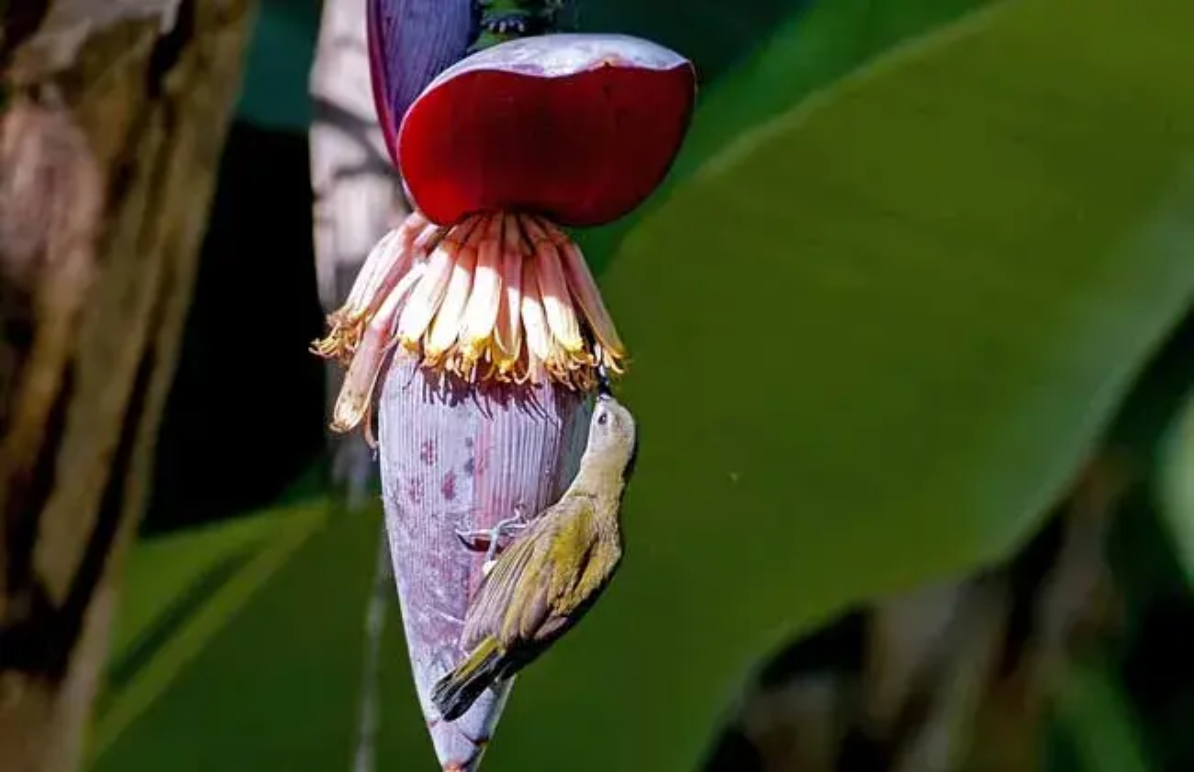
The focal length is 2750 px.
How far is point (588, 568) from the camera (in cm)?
85.6
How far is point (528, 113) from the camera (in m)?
0.822
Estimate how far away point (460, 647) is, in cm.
85.4
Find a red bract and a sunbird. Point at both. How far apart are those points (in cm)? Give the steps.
Red bract: pixel (546, 127), depth ≈ 83.2 cm
Sunbird: pixel (546, 567), depth ≈ 85.0 cm
Difference in the image plane ≈ 13.4 cm
Depth difference = 85.0 − 83.2 = 1.8 cm
Total distance = √(difference in the image plane² + depth difference²) = √(13.4² + 1.8²) = 13.5 cm
